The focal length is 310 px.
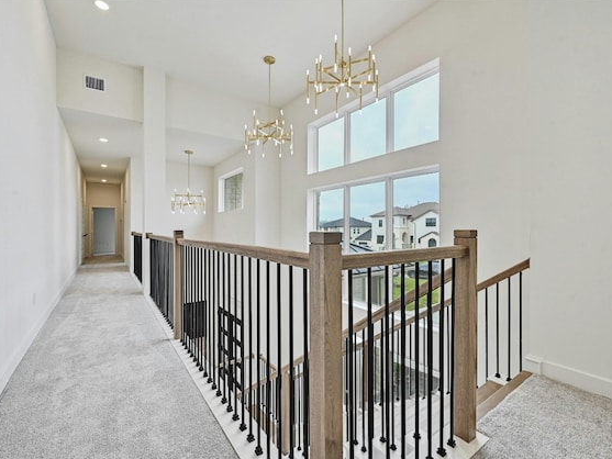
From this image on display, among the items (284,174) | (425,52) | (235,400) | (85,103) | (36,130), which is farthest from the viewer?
(284,174)

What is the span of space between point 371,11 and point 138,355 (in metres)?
4.59

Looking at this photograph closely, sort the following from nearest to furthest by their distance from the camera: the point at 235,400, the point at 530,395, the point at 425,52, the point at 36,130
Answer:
the point at 235,400
the point at 530,395
the point at 36,130
the point at 425,52

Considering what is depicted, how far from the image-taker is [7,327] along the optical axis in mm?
2100

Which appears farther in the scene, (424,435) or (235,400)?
(424,435)

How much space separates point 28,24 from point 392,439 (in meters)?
4.54

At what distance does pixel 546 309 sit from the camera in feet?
7.79

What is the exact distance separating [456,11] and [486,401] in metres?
3.92

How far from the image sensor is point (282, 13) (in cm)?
396

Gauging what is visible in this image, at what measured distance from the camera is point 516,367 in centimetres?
310

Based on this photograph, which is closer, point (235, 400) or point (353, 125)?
point (235, 400)

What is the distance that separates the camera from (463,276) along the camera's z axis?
4.88ft

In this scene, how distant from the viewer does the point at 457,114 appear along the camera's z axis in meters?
3.55

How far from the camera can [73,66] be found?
4623 mm

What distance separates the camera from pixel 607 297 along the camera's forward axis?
209cm

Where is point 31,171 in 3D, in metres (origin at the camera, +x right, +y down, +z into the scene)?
(-2.65, -0.56, 2.87)

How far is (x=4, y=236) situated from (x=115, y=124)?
3.87 metres

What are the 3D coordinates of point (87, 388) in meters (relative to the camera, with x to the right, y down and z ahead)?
(-1.40, 1.01, 1.92)

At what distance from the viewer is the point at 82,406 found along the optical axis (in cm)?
172

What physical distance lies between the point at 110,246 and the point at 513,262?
13809mm

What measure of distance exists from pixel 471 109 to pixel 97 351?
14.0 ft

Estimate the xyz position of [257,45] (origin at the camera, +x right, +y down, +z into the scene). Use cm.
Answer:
(-74, -277, 463)
